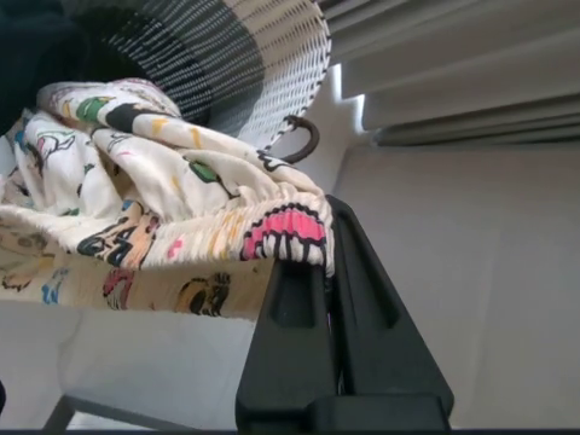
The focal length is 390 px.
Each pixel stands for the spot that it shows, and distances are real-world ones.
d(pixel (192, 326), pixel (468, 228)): 30.2 inches
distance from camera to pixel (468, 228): 40.9 inches
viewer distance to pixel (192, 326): 39.0 inches
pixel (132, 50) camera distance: 29.7 inches
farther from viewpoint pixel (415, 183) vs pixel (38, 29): pixel (415, 183)
